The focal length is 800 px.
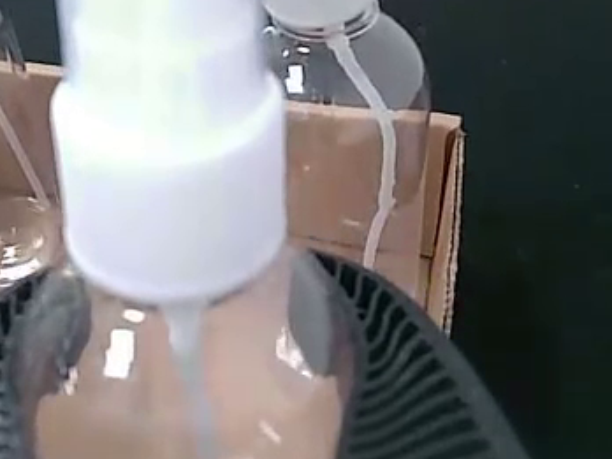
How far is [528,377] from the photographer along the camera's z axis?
0.212 metres

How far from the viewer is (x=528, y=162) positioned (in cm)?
25.8

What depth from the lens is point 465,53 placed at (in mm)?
295

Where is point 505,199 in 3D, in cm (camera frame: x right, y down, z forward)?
(6.0, -0.9, 24.9)

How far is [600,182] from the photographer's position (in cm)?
25.2

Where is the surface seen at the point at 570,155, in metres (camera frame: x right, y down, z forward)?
(0.083, -0.024, 0.259)

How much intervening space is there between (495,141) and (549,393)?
88 millimetres

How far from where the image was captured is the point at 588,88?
0.279 metres

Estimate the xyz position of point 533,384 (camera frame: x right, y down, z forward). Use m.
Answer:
(0.057, 0.038, 0.211)

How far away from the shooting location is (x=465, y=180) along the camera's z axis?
0.255 meters

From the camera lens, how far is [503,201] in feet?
0.815

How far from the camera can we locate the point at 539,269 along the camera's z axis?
0.232 meters

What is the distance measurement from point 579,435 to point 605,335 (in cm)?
3.0

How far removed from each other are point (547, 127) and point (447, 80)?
3.9 cm

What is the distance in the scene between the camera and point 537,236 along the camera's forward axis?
0.240 m
